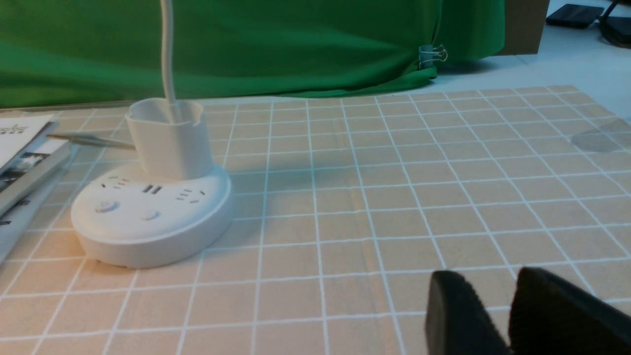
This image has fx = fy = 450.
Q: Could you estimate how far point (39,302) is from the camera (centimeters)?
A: 33.4cm
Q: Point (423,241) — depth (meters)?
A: 0.383m
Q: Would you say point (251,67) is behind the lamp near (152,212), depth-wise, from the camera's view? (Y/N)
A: Y
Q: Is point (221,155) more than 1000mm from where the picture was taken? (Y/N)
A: N
